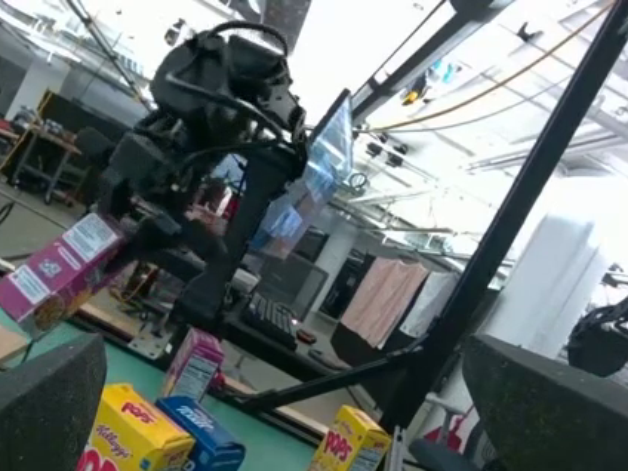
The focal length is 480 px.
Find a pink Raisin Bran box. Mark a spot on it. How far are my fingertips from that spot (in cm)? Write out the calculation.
Where the fingertips would meet: pixel (288, 355), depth ≈ 11.0 cm
Pink Raisin Bran box: pixel (43, 291), depth ≈ 41.1 cm
Forward = object depth − fingertip depth = 41.1 − 11.0 = 30.1 cm
Right of the fingertips ≈ -18.3 cm
Down from the fingertips ≈ -0.2 cm
Straight-line distance = √(forward² + right² + down²) = √(30.1² + (-18.3)² + (-0.2)²) = 35.2 cm
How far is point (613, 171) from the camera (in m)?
3.63
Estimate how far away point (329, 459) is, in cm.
60.5
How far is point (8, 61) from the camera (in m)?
4.19
